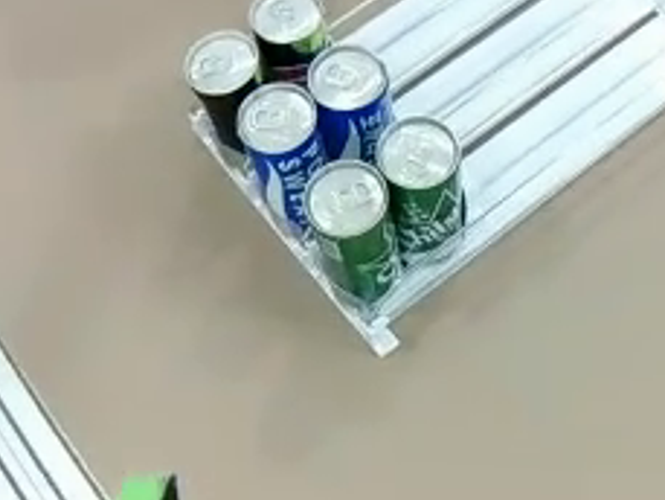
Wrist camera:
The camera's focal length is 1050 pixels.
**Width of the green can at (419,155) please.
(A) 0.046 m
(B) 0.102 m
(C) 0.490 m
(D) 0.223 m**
A

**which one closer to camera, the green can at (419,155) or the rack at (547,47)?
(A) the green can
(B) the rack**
A

